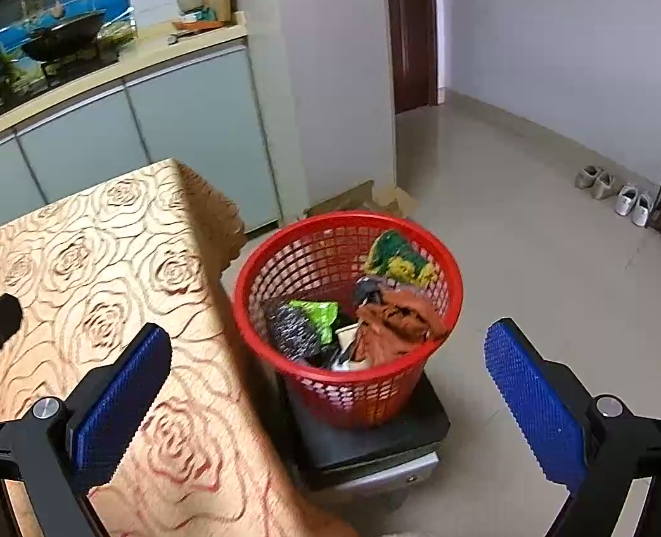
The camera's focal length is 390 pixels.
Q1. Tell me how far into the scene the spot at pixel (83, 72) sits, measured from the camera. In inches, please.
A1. Around 34.6in

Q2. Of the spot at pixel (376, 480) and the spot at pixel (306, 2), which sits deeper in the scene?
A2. The spot at pixel (306, 2)

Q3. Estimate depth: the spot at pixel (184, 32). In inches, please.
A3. Around 38.7in

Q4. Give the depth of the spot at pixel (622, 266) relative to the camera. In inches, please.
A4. Around 44.3in

